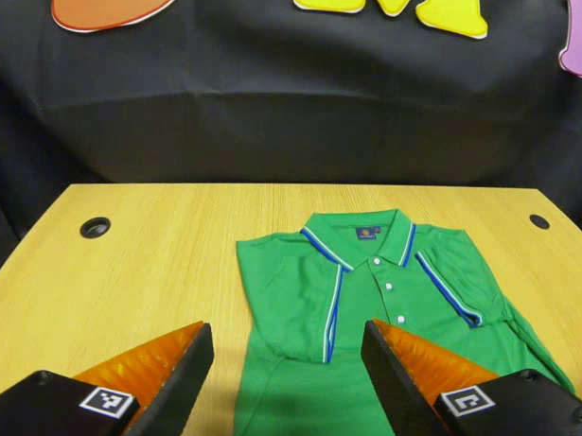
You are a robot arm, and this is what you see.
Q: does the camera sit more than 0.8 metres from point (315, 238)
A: nope
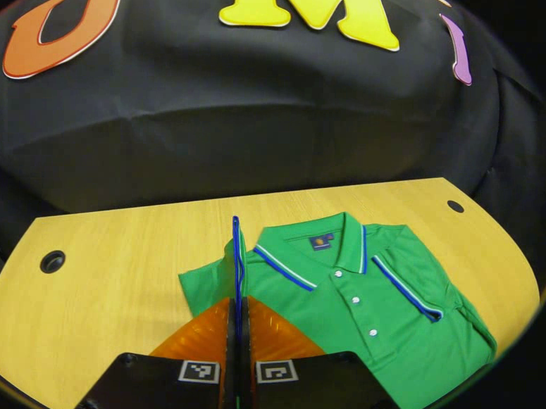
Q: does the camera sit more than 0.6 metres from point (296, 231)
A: nope
